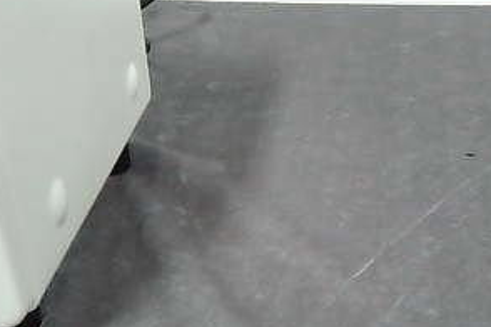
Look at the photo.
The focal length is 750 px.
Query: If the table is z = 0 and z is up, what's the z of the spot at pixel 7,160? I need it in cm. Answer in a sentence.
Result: It's 9.0 centimetres up.
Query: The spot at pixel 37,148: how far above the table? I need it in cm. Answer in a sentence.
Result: Its height is 8.2 centimetres.
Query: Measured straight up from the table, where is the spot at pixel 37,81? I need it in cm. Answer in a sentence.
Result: It's 10.3 centimetres up.
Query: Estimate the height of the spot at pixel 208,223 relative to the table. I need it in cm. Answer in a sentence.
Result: It's 0.0 centimetres up.
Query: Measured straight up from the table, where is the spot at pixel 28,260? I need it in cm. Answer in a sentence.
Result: It's 5.0 centimetres up.
